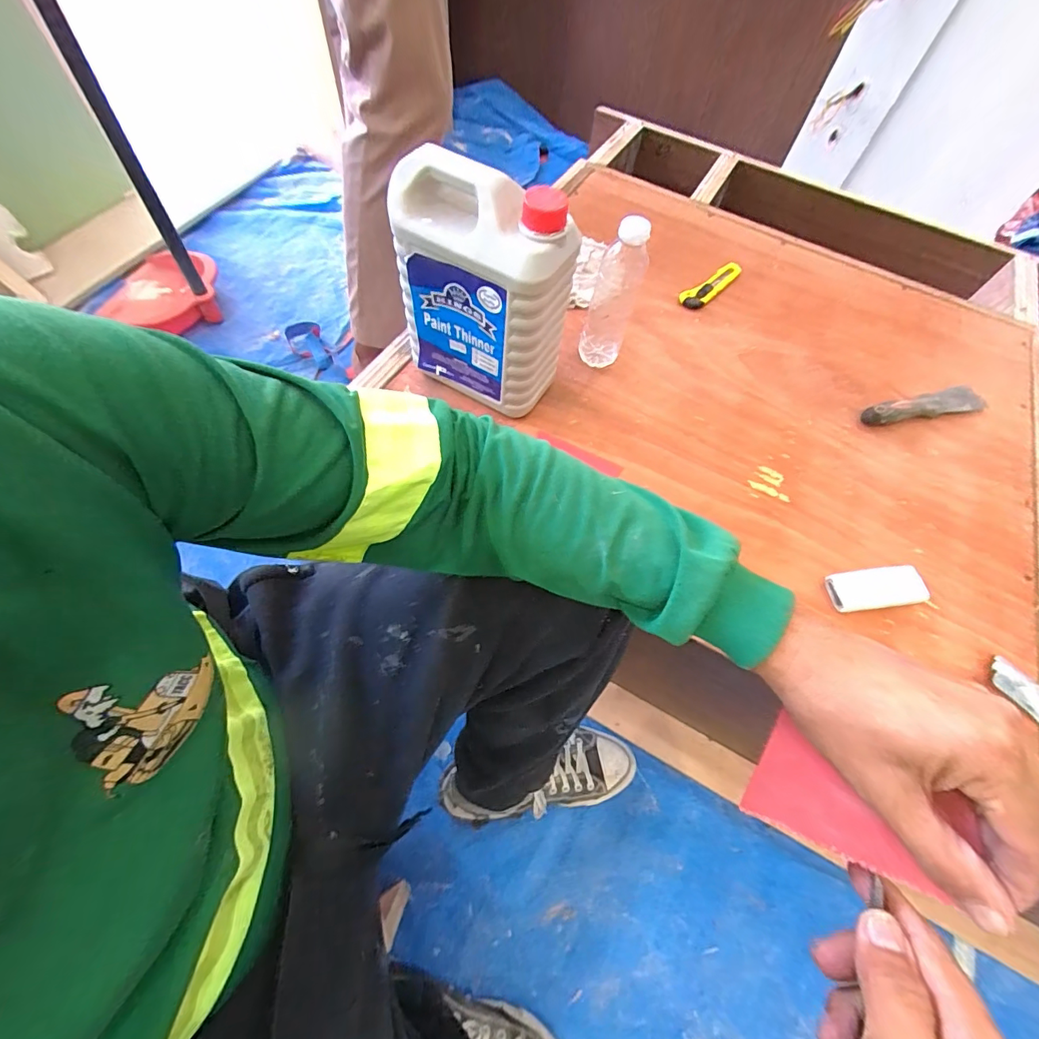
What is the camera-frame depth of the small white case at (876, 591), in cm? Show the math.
Opposite edges: (828, 595), (924, 582)
Real span across the view ≈ 10.5 cm
Span in pixels = √((924 − 828)² + (595 − 582)²) = 97 px
Focal length ≈ 450 px
Distance from the camera = focal length × real span ÷ span in pixels = 450 × 10.5 ÷ 97 = 48.7 cm
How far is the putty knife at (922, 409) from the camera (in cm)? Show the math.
Opposite edges: (859, 415), (981, 398)
Real span across the view ≈ 17.0 cm
Span in pixels = √((981 − 859)² + (415 − 398)²) = 123 px
Distance from the camera = focal length × real span ÷ span in pixels = 450 × 17.0 ÷ 123 = 62.2 cm
